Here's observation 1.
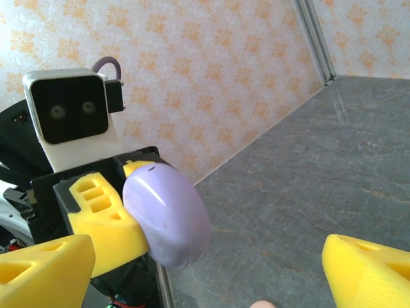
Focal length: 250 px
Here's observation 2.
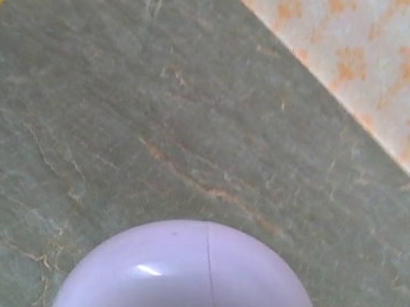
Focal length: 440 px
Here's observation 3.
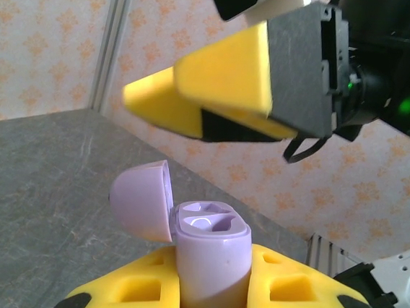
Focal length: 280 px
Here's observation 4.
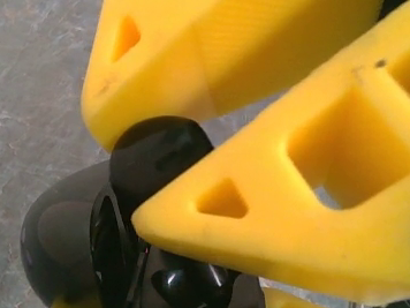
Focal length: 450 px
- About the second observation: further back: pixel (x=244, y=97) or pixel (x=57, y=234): pixel (x=244, y=97)
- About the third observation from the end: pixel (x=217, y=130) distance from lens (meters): 0.515
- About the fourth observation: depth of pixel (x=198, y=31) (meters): 0.061
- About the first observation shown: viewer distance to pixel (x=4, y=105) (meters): 0.591
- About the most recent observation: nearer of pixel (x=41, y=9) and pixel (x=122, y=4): pixel (x=122, y=4)
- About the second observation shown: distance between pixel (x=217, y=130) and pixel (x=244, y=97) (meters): 0.080
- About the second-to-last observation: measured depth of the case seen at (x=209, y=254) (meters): 0.067
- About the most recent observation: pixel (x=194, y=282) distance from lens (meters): 0.065
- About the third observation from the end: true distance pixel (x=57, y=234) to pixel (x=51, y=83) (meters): 0.185
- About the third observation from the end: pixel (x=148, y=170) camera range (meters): 0.443
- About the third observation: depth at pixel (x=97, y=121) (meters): 0.783
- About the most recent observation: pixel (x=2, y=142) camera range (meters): 0.374
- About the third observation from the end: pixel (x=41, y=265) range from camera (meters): 0.344
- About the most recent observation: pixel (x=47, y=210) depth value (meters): 0.066
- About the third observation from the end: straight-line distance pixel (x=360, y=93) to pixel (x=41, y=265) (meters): 0.493
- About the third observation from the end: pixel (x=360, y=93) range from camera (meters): 0.641
